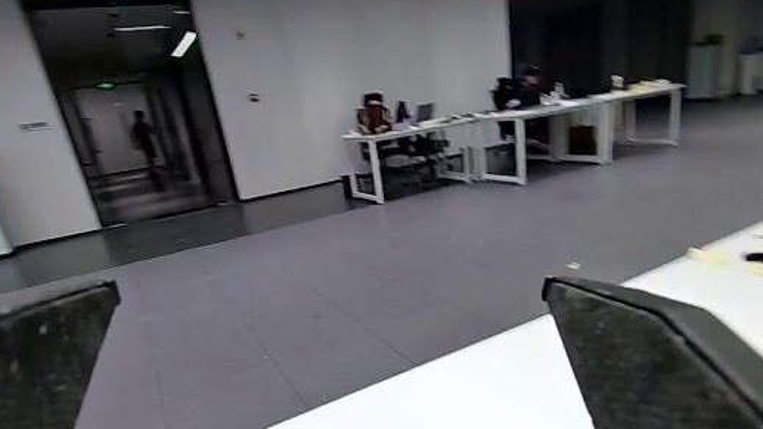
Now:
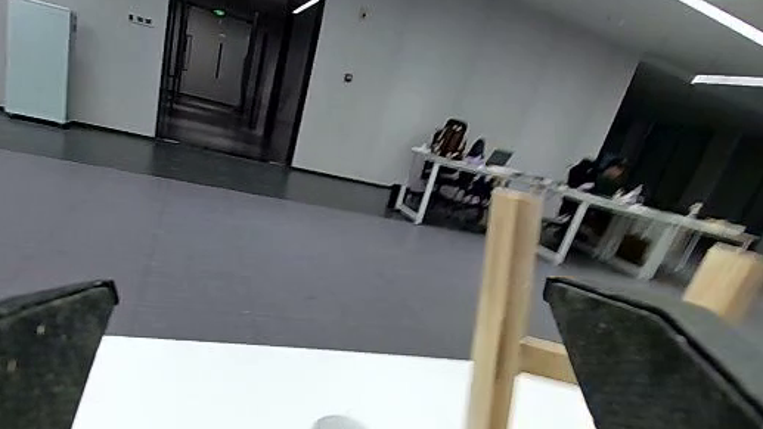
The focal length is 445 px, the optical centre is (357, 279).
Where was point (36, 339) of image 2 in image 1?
on the gripper
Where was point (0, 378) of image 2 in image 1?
on the gripper
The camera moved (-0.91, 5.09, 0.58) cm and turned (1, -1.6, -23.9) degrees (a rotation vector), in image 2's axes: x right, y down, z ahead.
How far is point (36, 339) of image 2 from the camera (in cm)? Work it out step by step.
In image 1: it moves with the camera, so can't triangulate
Depth by eye ~ 7.2 cm
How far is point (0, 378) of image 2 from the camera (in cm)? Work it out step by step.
In image 1: it moves with the camera, so can't triangulate
Depth by eye ~ 6.4 cm
